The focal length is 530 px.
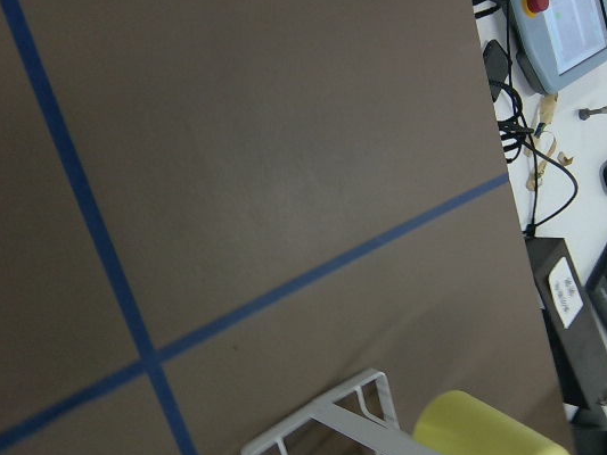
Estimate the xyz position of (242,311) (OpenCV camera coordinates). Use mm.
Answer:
(-44, 60, 377)

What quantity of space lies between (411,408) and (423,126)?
0.253 meters

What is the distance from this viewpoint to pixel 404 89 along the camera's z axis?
1.512ft

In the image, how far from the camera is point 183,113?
351 millimetres

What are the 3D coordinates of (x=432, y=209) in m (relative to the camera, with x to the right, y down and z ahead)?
(0.118, -0.016, 0.483)

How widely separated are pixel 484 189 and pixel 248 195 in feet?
0.864

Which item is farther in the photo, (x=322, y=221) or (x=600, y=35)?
(x=600, y=35)

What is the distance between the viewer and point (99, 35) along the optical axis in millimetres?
320

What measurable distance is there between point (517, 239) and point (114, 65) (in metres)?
0.427

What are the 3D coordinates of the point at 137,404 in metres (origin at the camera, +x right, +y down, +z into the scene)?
(-0.106, 0.113, 0.337)

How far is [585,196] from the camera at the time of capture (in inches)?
31.98

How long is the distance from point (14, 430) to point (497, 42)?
2.112 feet

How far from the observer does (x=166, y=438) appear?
13.71 inches

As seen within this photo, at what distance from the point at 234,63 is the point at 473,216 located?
27.9cm

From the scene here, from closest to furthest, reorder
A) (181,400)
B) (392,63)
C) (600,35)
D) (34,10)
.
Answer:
(34,10)
(181,400)
(392,63)
(600,35)

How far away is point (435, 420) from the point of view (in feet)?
1.177

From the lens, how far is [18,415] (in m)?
0.301

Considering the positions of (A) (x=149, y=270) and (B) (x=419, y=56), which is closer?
(A) (x=149, y=270)

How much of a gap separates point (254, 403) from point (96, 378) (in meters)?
0.114

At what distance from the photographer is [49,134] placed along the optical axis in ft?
1.005

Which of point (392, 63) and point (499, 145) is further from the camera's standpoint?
point (499, 145)

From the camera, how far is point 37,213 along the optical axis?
304mm

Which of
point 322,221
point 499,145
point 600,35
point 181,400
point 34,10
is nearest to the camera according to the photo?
point 34,10
